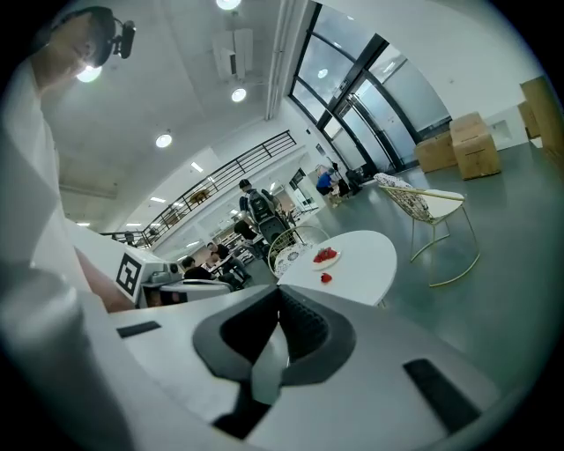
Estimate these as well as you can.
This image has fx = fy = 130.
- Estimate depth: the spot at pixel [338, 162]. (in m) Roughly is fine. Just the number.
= 4.2
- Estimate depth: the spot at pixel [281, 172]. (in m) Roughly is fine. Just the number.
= 5.2
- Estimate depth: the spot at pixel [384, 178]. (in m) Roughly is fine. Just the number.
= 0.6
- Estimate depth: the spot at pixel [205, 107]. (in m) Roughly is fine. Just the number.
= 3.5
